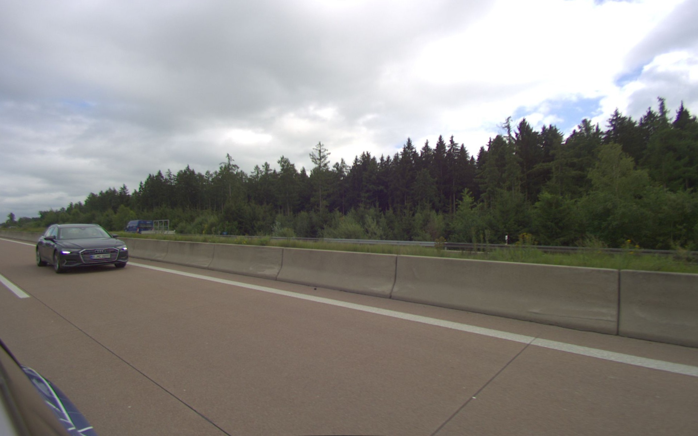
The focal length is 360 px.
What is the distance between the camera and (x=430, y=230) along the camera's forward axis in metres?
49.5

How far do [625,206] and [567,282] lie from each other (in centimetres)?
3206

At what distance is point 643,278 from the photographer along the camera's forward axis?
461 cm

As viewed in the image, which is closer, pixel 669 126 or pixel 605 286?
pixel 605 286

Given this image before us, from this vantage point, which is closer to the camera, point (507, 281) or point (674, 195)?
point (507, 281)

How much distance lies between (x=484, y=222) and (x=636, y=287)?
125 ft

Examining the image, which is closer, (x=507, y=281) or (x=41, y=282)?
(x=507, y=281)

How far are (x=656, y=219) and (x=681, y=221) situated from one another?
1988 millimetres

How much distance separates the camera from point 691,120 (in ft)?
229

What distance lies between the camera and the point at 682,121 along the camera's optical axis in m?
71.6

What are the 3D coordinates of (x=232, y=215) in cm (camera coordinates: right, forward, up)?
(-2400, 7844, 28)

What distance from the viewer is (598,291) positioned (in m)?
4.87

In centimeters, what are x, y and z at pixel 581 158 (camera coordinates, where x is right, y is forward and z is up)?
(4772, 7273, 1130)

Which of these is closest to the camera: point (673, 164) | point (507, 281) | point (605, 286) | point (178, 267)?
point (605, 286)

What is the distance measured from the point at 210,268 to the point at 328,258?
5.08 metres

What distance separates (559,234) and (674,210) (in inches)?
338

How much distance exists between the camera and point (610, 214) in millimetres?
32196

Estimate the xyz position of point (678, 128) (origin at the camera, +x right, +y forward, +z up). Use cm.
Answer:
(5466, 5925, 1402)

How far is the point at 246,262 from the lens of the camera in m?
10.4

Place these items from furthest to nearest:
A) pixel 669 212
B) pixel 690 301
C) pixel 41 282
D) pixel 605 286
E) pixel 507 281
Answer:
pixel 669 212 → pixel 41 282 → pixel 507 281 → pixel 605 286 → pixel 690 301

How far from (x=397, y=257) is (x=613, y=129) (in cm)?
9047

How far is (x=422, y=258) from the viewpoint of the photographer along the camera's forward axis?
6.71 metres

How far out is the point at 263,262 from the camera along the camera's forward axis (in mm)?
9819
